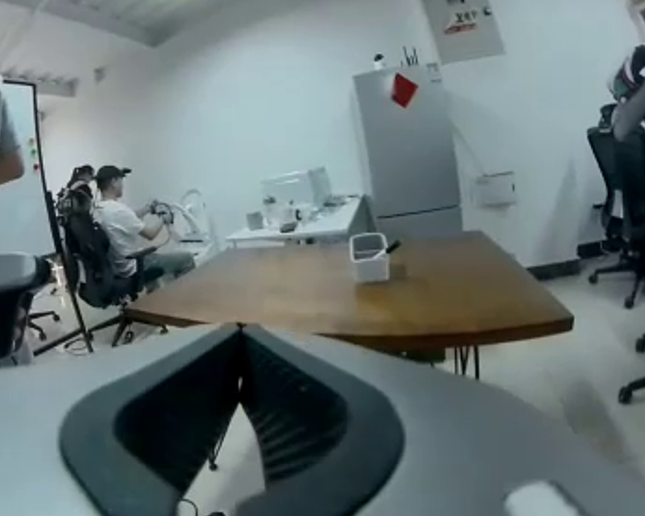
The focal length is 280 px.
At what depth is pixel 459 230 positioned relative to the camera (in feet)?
5.590

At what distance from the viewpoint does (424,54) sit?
5.794 feet

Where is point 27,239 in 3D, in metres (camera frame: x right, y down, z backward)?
(-1.336, -0.002, -0.855)

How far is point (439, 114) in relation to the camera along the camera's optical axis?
4.881 ft

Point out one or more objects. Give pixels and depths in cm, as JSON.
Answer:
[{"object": "seated person", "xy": [122, 222], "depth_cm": 165.6}, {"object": "holder", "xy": [366, 258], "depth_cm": 78.8}]

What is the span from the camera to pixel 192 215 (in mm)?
2654

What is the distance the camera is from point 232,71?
2105 mm

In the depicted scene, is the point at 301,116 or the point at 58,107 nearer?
the point at 301,116

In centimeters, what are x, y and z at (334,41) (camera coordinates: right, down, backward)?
(19.2, -168.2, -186.1)

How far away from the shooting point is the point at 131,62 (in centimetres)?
228.3

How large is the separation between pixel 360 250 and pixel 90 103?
423.5 centimetres

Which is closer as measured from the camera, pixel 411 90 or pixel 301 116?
pixel 411 90

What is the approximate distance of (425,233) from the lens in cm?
171.3

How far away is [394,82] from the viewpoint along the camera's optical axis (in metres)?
1.429

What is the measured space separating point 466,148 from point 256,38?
6.446 feet

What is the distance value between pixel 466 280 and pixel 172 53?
3.234 metres

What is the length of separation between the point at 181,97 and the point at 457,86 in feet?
8.216

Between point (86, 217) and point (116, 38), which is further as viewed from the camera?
point (116, 38)
